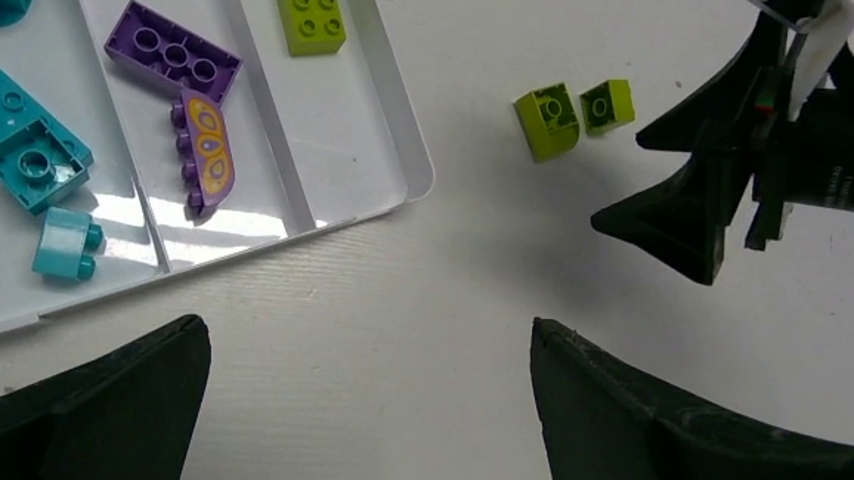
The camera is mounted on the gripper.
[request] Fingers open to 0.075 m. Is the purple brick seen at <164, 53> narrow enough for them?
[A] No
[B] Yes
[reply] B
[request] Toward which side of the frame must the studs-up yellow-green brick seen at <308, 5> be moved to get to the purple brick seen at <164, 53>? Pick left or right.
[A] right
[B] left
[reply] B
